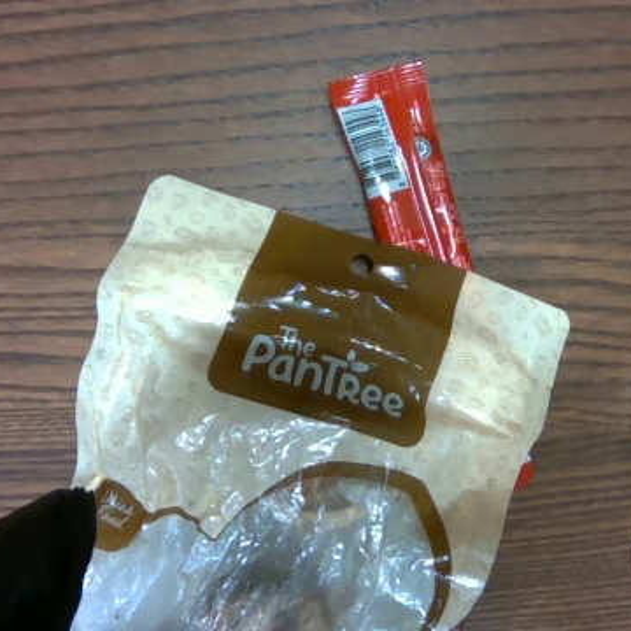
Q: Out of the red stick packet seen at <379, 99> and the bread snack, which is closer to the end effector?
A: the bread snack
